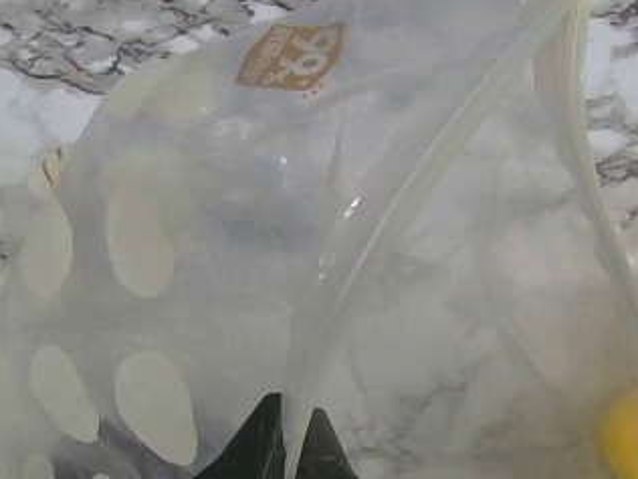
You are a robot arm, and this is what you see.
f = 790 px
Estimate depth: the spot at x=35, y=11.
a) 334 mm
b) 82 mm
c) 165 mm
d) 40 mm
a)
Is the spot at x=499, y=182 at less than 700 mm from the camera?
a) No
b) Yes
b)
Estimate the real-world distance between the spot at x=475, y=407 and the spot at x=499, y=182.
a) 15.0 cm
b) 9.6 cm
b)
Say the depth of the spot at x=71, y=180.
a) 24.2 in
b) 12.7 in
b)
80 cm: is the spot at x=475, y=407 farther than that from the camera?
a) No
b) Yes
a)
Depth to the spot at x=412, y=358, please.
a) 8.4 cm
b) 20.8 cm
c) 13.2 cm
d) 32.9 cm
d)
